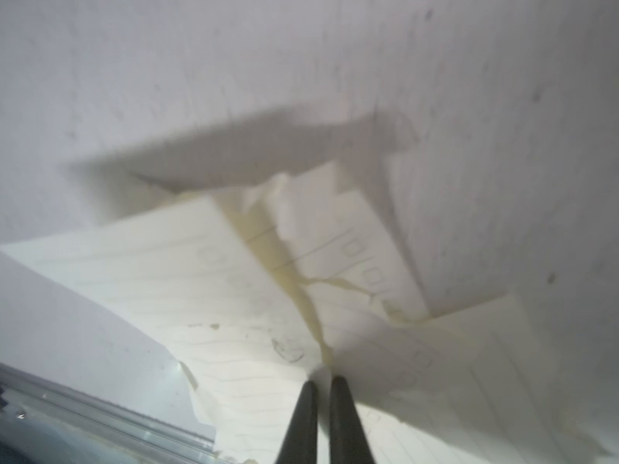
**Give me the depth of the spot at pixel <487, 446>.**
Roughly 90 mm

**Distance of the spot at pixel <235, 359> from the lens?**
Roughly 98 mm

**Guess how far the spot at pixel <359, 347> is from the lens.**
Roughly 80 mm

